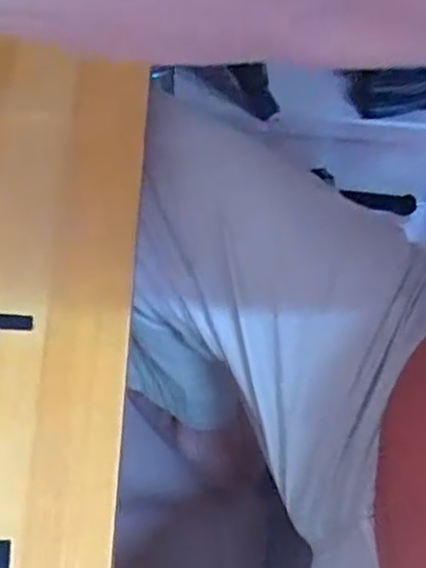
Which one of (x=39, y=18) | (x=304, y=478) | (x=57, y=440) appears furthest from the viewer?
(x=304, y=478)

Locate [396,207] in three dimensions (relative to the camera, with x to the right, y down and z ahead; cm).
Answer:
(28.3, -11.4, 109.4)

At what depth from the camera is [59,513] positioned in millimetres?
370

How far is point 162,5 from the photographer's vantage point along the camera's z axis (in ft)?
1.075

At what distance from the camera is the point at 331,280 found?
0.527 metres

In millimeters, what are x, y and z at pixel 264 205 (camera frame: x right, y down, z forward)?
(40, -60, 558)

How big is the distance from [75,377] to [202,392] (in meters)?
0.335

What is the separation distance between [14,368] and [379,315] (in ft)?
0.862

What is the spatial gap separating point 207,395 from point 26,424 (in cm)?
35.4

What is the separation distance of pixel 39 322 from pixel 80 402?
0.194 ft

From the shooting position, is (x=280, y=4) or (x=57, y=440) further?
(x=57, y=440)

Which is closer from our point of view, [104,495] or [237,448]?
[104,495]

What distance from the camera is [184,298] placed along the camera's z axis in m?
0.543

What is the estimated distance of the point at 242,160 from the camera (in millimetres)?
567

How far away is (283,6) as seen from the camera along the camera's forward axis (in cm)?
34.4

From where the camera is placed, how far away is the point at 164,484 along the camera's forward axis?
2.737 ft

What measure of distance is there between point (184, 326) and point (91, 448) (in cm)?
21.2

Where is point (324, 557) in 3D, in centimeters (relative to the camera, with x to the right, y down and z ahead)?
(7.7, 19.1, 46.1)

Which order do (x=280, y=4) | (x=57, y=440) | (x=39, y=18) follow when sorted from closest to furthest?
1. (x=39, y=18)
2. (x=280, y=4)
3. (x=57, y=440)

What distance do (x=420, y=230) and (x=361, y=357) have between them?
2.132ft

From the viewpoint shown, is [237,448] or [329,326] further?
[237,448]

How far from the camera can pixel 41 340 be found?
0.420m

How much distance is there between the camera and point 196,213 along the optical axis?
54.8 cm
